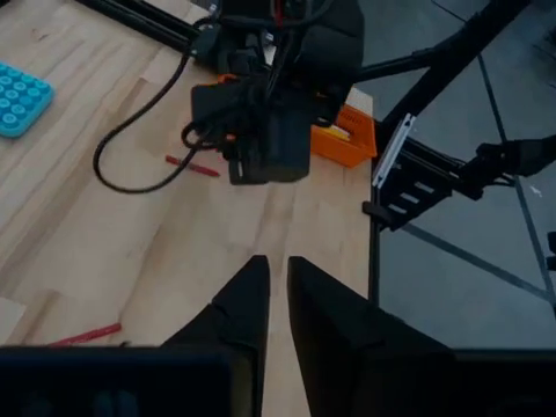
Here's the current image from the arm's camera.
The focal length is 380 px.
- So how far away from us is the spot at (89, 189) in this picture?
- 48.7 centimetres
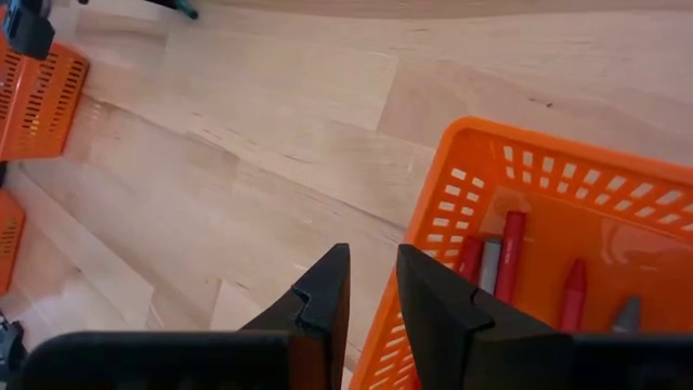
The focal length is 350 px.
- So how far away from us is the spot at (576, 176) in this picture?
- 12.6 centimetres
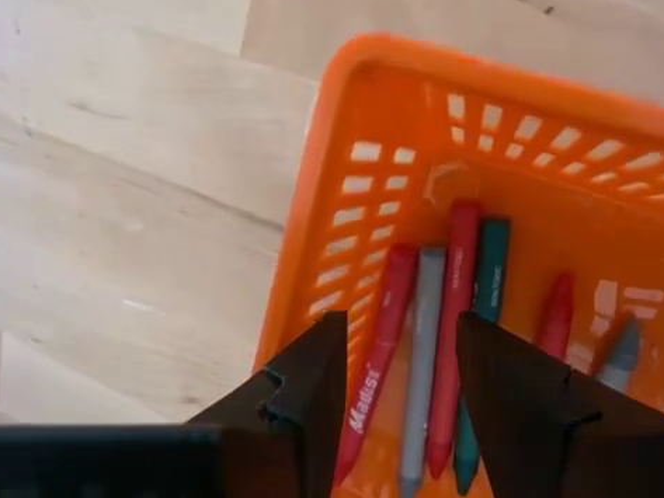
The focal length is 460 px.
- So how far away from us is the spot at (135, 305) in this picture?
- 17.8 centimetres
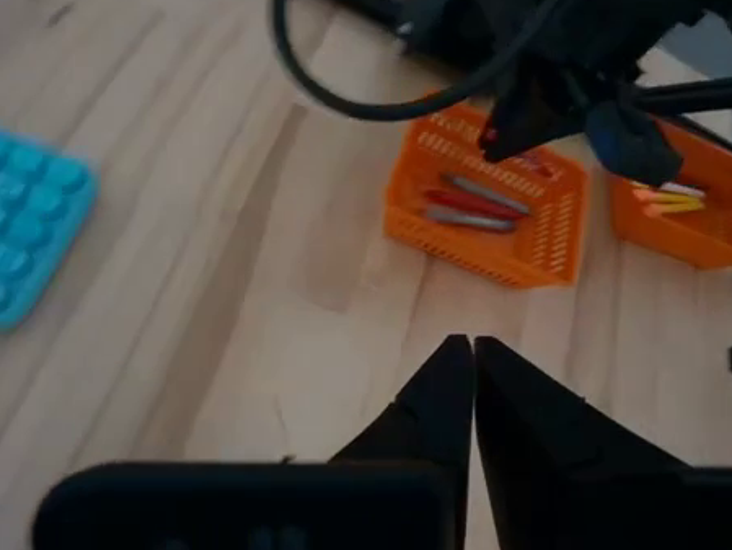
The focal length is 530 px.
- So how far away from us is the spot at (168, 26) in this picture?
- 42.0 centimetres
